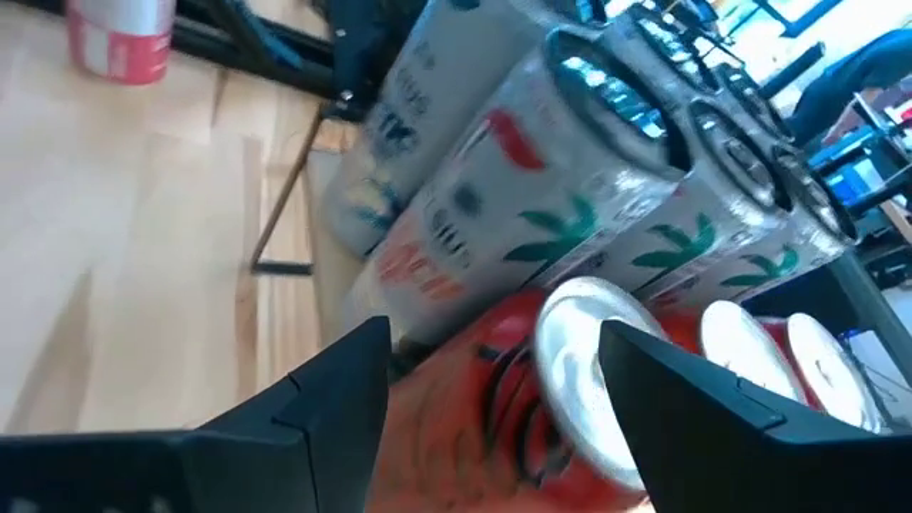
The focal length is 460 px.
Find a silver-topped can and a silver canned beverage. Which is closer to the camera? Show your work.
Silver-topped can: pixel (727, 208), depth ~ 15.1 cm
Silver canned beverage: pixel (567, 161), depth ~ 11.1 cm
Depths: 11.1 < 15.1
Closer: silver canned beverage
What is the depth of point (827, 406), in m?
0.176
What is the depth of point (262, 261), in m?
0.370
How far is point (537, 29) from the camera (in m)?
0.140
